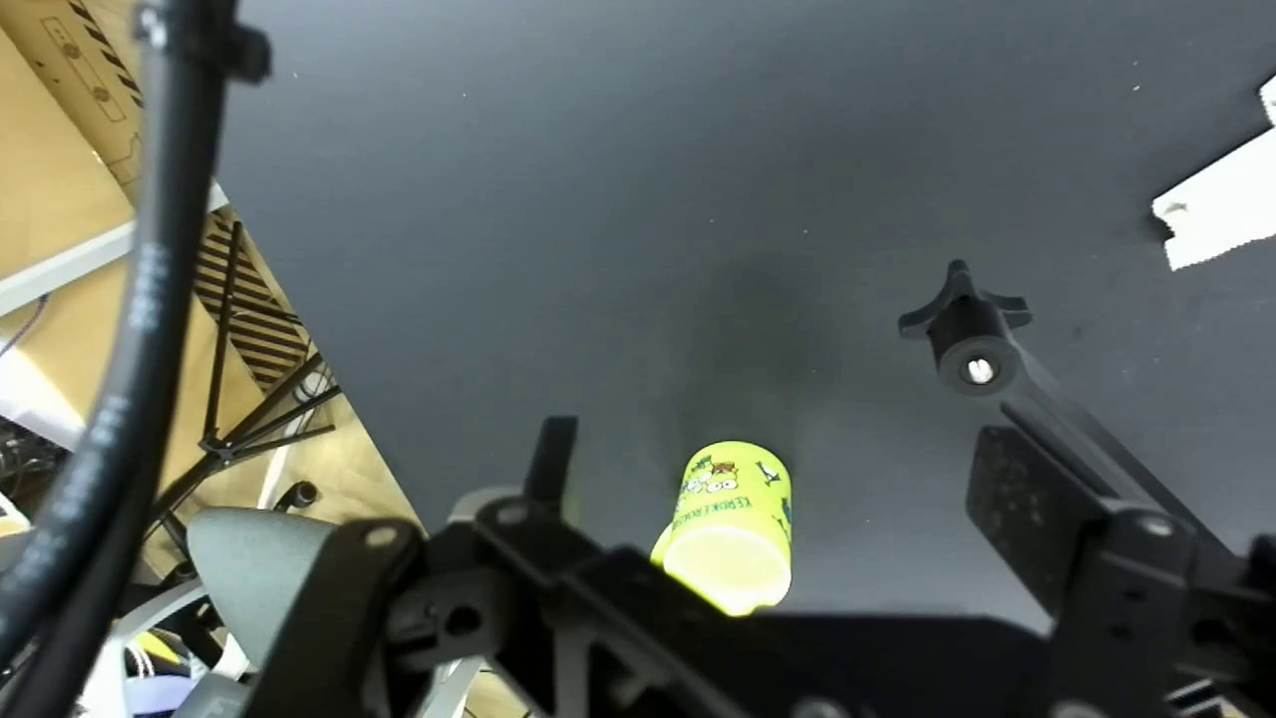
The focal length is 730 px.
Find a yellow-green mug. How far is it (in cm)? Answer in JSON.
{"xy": [724, 541], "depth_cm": 49.4}
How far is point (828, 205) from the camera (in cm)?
46.1
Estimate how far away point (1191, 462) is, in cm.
50.9
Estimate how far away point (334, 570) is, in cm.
9.9
